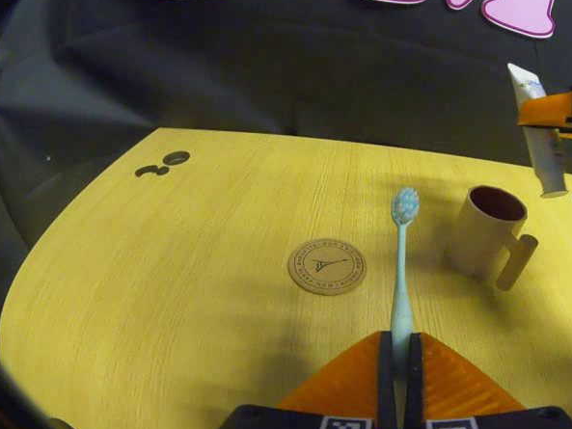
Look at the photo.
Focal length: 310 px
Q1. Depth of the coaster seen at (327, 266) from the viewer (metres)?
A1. 0.341

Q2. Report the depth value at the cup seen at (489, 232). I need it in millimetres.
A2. 265

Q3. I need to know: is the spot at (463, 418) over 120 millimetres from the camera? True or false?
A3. false

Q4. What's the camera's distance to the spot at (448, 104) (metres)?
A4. 0.477

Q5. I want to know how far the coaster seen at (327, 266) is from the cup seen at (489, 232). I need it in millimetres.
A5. 183

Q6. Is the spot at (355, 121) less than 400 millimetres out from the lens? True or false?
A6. false

